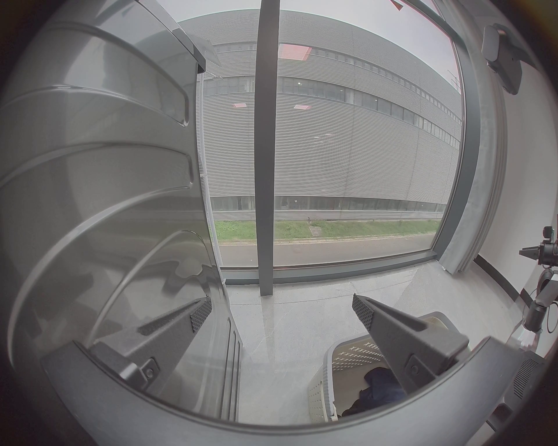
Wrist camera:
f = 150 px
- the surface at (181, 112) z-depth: 5.7 inches.
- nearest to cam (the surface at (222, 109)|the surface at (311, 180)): The surface at (222, 109).
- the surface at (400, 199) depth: 29.7 inches.
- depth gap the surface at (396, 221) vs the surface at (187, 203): 24.9 inches.
